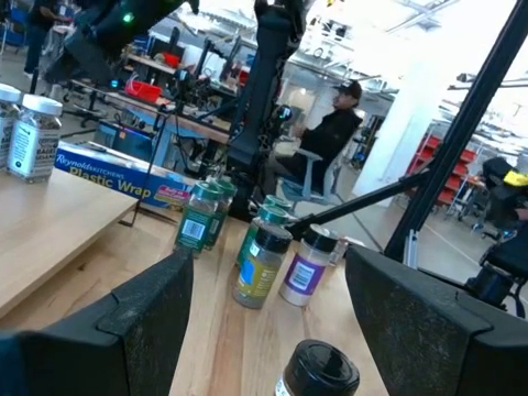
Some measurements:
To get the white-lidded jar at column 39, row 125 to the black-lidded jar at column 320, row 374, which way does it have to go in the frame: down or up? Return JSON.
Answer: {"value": "down"}
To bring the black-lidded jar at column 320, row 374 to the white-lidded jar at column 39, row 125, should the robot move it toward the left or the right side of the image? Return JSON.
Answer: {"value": "left"}
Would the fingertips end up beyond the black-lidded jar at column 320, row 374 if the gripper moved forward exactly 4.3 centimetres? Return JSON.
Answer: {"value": false}
